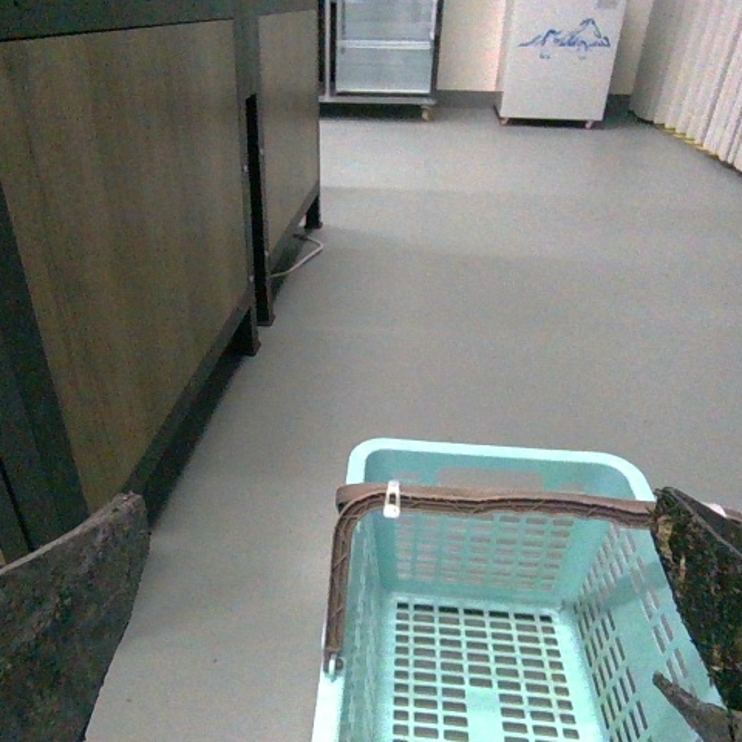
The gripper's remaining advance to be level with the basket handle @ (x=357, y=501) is 25.0 cm.
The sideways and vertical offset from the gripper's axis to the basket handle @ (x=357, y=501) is 1.0 cm right and 21.8 cm down.
